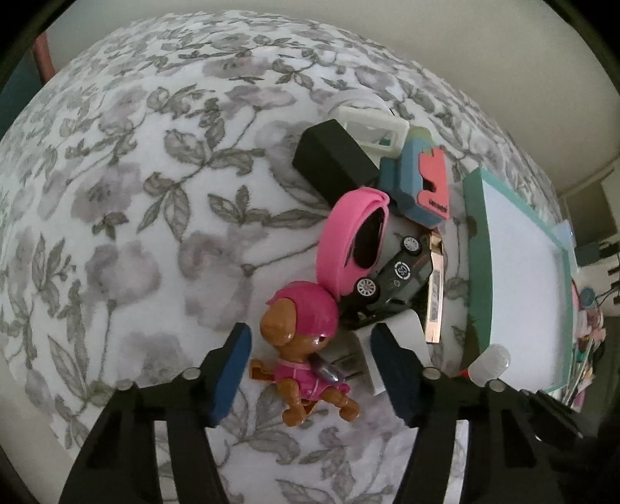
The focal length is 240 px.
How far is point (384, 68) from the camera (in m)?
0.25
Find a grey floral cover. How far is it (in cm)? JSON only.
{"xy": [158, 210], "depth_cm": 13.6}
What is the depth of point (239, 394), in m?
0.12
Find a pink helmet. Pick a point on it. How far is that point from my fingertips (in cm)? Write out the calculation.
Where the fingertips would meet: at (308, 328), depth ≈ 13.1 cm
Pink helmet: at (317, 310), depth ≈ 11.2 cm
Forward = object depth - fingertip depth = 11.2 - 13.1 = -1.9 cm
Right of the fingertips ≈ 0.4 cm
Down from the fingertips ≈ -1.4 cm
Total distance = sqrt(forward^2 + right^2 + down^2) = sqrt((-1.9)^2 + 0.4^2 + (-1.4)^2) = 2.4 cm
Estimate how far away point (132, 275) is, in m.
0.12
